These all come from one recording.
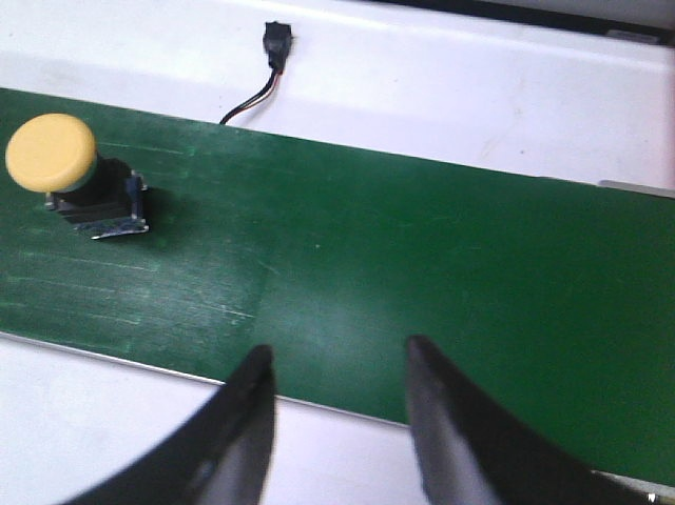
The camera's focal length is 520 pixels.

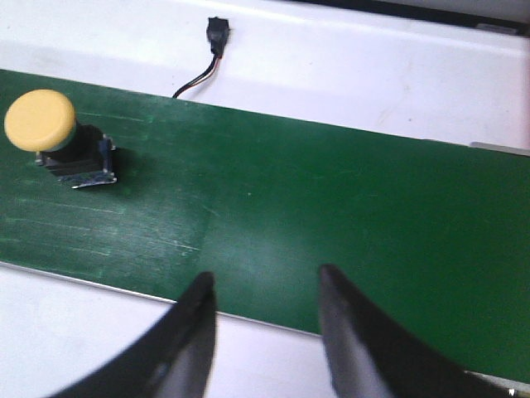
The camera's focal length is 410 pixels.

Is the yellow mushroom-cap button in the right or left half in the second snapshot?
left
